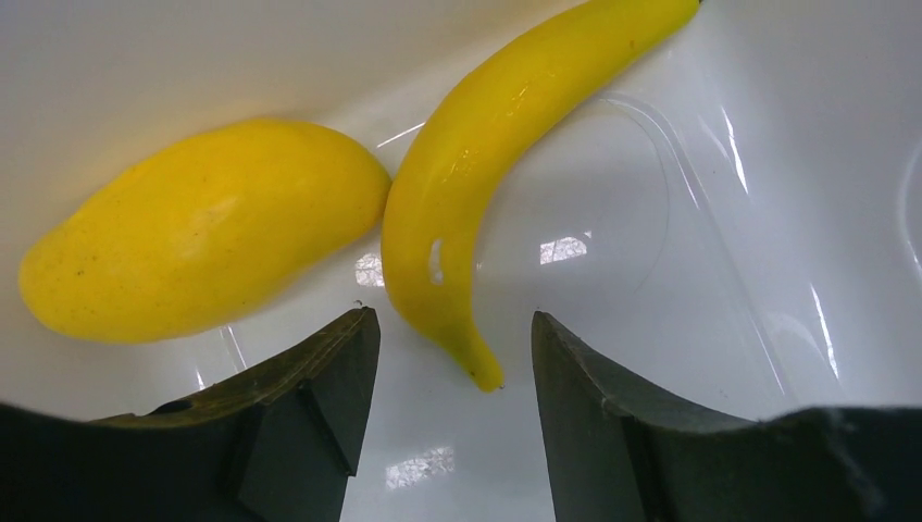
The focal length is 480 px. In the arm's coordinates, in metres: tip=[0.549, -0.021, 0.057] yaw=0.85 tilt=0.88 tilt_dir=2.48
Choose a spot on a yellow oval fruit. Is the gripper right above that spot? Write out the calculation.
Yellow oval fruit: at (184, 245)
Where the gripper would land: (451, 315)
Gap right in the image ≈ -0.074 m
Gap up in the image ≈ 0.023 m
Image right, in the arm's axes = (cos(yaw), sin(yaw)) = (cos(0.85), sin(0.85)) = (0.660, 0.751)
Image up, in the arm's axes = (-sin(yaw), cos(yaw)) = (-0.751, 0.660)
Move = gap right × image right + gap up × image up = -0.074 × (0.660, 0.751) + 0.023 × (-0.751, 0.660) = (-0.066, -0.040) m
Goal = tip + move = (0.549, -0.021) + (-0.066, -0.040) = (0.483, -0.061) m
Distance to move = √((-0.066)² + (-0.040)²) = 0.077 m
Lined up (within 0.02 m)? 0.077 ≥ 0.02, so no
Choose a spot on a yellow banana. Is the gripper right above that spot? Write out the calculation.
Yellow banana: at (516, 95)
Where the gripper would land: (451, 315)
Gap right in the image ≈ 0.022 m
Gap up in the image ≈ 0.071 m
Image right, in the arm's axes = (cos(yaw), sin(yaw)) = (cos(0.85), sin(0.85)) = (0.660, 0.751)
Image up, in the arm's axes = (-sin(yaw), cos(yaw)) = (-0.751, 0.660)
Move = gap right × image right + gap up × image up = 0.022 × (0.660, 0.751) + 0.071 × (-0.751, 0.660) = (-0.039, 0.063) m
Goal = tip + move = (0.549, -0.021) + (-0.039, 0.063) = (0.510, 0.042) m
Distance to move = √((-0.039)² + 0.063²) = 0.074 m
Lined up (within 0.02 m)? 0.074 ≥ 0.02, so no
